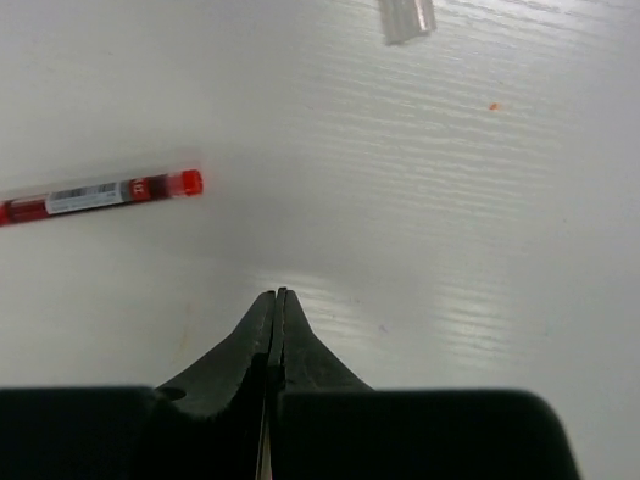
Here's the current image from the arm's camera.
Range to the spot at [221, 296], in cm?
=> 19.0
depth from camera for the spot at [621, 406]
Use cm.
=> 20.3
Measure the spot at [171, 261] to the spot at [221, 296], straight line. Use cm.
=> 2.4
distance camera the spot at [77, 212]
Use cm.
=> 18.0
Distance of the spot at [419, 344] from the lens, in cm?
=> 19.5
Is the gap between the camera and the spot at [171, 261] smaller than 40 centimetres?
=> Yes
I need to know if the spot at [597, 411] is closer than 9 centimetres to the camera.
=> No
